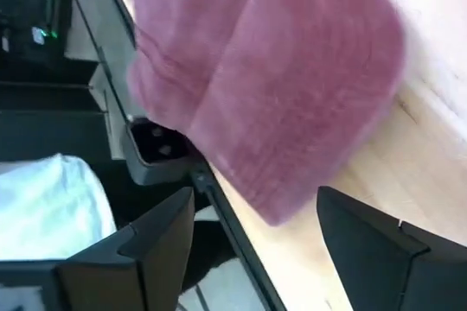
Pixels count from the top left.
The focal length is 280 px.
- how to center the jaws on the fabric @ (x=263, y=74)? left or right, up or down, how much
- It needs 0.2 centimetres right and 4.5 centimetres up.
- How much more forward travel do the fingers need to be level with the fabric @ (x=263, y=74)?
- Close to 3.2 centimetres.
